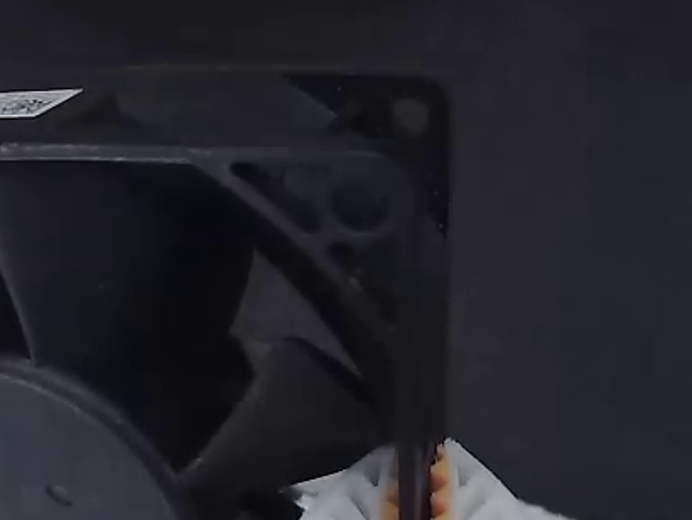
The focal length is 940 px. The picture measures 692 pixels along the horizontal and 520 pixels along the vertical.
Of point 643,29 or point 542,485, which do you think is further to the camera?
point 542,485

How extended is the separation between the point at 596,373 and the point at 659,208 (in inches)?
2.61

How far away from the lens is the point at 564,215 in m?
0.323

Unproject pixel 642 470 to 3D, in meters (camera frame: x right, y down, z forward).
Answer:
(0.112, 0.079, 0.332)

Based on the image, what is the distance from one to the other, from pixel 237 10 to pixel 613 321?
18.7 cm

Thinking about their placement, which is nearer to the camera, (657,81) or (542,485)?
(657,81)

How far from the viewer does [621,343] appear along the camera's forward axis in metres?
0.325

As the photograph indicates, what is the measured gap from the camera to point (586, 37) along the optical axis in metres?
0.306

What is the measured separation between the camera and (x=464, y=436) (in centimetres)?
35.7

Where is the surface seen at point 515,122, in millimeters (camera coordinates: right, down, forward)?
(59, -49, 323)

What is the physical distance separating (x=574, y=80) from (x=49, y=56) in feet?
0.762

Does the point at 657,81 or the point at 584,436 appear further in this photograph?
the point at 584,436

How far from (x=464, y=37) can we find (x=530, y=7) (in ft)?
0.087

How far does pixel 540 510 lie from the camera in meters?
0.352

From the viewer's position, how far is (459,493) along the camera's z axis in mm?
124

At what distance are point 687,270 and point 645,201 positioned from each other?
0.029 meters

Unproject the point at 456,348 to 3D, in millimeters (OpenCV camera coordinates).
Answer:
(42, 33, 351)

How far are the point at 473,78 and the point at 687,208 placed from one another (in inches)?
3.49

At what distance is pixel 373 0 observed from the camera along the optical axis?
33.2 centimetres

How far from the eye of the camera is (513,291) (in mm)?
337

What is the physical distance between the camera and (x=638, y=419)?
12.94 inches
